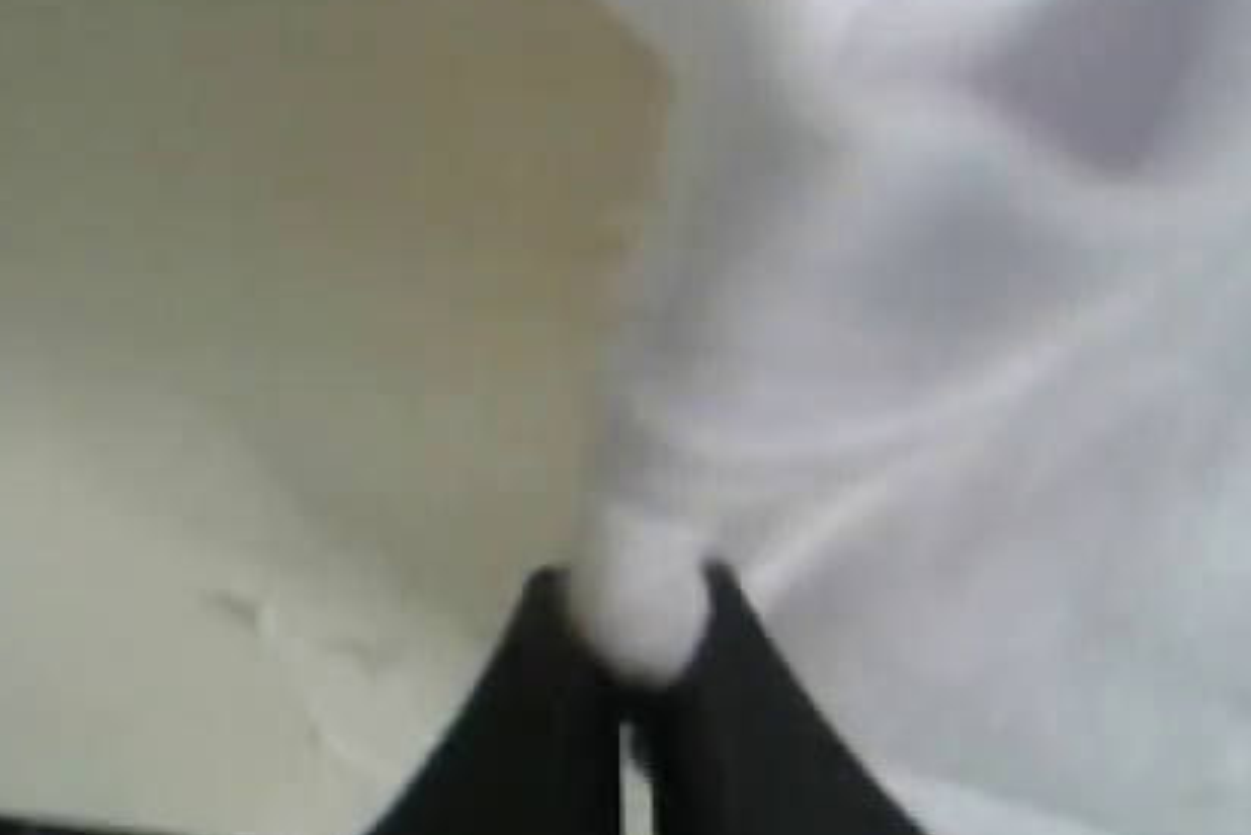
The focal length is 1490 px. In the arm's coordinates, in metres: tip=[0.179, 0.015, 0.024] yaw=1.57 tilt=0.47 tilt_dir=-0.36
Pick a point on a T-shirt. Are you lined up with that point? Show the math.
T-shirt: at (1106, 223)
Spot straight below the gripper: (707, 294)
Gap right in the picture ≈ 0.036 m
Gap up in the picture ≈ 0.012 m
Picture right, in the arm's axes = (cos(yaw), sin(yaw)) = (cos(1.57), sin(1.57)) = (0.001, 1.000)
Picture up, in the arm's axes = (-sin(yaw), cos(yaw)) = (-1.000, 0.001)
Move = gap right * picture right + gap up * picture up = 0.036 * (0.001, 1.000) + 0.012 * (-1.000, 0.001) = (-0.012, 0.036) m
New position = tip + move = (0.179, 0.015) + (-0.012, 0.036) = (0.167, 0.051) m
Distance to move = sqrt((-0.012)^2 + 0.036^2) = 0.038 m
Lined up (within 0.02 m)? 0.038 >= 0.02, so no
